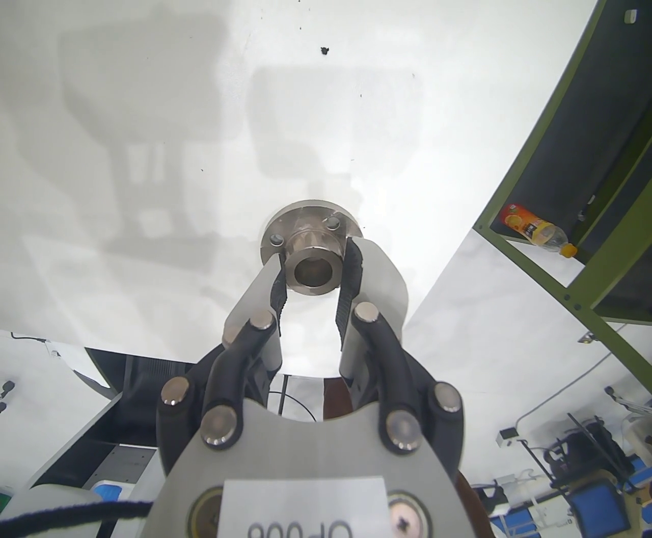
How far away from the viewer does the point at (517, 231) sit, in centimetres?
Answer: Looks like 63 centimetres.
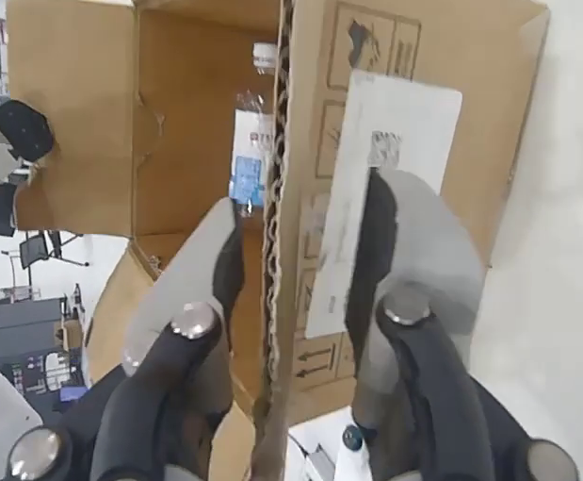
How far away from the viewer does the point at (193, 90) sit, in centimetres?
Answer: Looks like 43 centimetres.
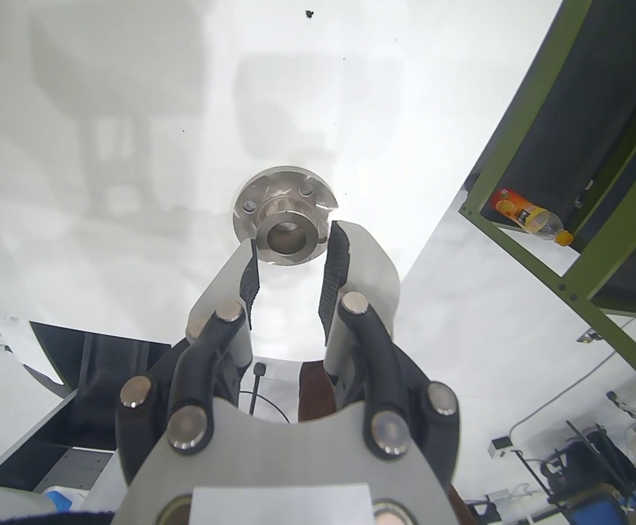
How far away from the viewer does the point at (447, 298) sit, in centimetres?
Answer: Looks like 112 centimetres.
